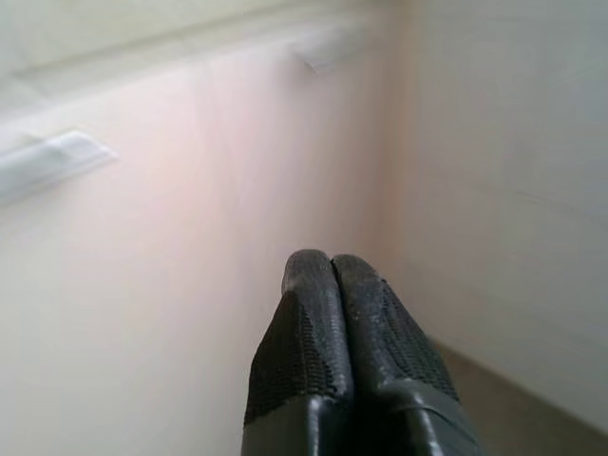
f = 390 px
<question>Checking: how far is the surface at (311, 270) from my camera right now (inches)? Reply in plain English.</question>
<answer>Maybe 3.1 in.</answer>
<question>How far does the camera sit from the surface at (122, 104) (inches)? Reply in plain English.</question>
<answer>Estimated at 12.7 in.</answer>
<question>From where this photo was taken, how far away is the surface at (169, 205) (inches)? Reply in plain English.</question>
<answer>15.9 in, roughly.</answer>
